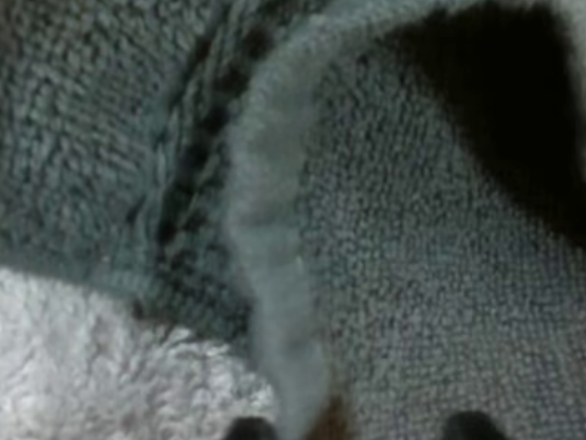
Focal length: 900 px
* **further back: the surface at (435,166) or the surface at (154,197):** The surface at (435,166)
* **less depth (the surface at (568,221) vs the surface at (59,396)):** The surface at (59,396)
* **estimated 3D distance, the surface at (15,310) to the surface at (435,166):** 57mm
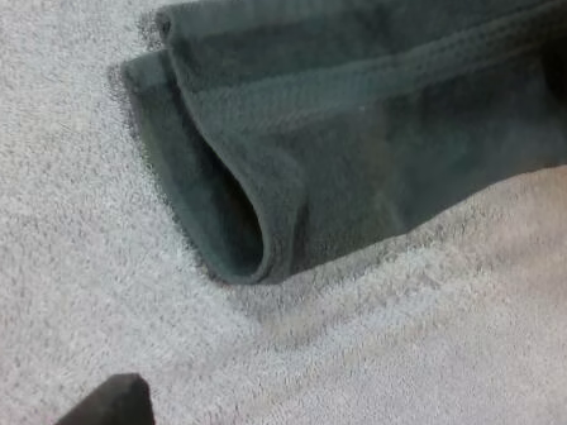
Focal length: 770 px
* **further back: the surface at (128,326) or the surface at (565,162):** The surface at (565,162)
* **less depth (the surface at (546,177) vs the surface at (24,168)):** The surface at (24,168)
* **estimated 3D distance, the surface at (25,300) to the surface at (546,177):** 361mm
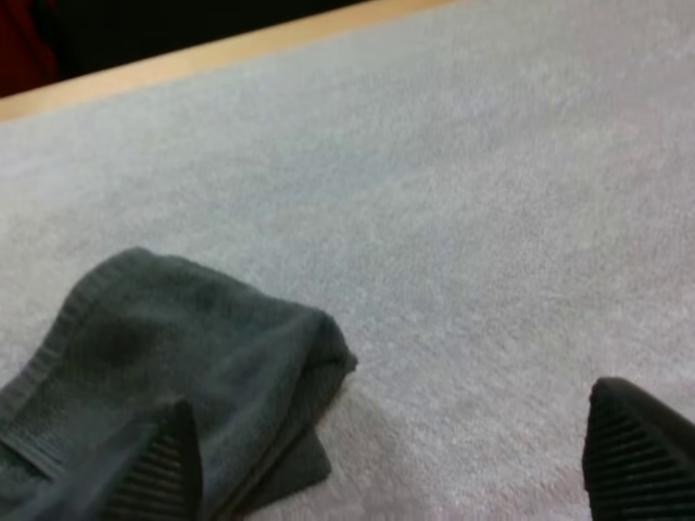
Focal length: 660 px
* **further back: the surface at (349,404) or the surface at (630,176):** The surface at (630,176)
* **less depth (the surface at (481,116) vs the surface at (338,288)):** The surface at (338,288)
* **estimated 3D distance, the surface at (481,116) to the surface at (177,59):** 336mm
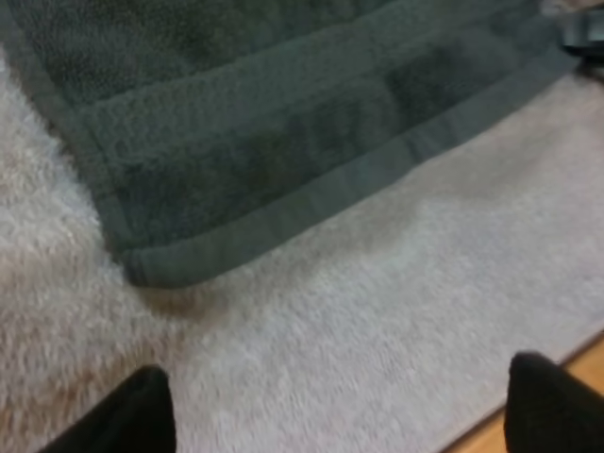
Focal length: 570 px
* **further back: the surface at (444,222) or the surface at (577,412):** The surface at (444,222)
* **less depth (the surface at (462,129) vs the surface at (115,191)):** The surface at (115,191)
* **estimated 3D distance, the surface at (115,191) to the surface at (545,166):** 236mm
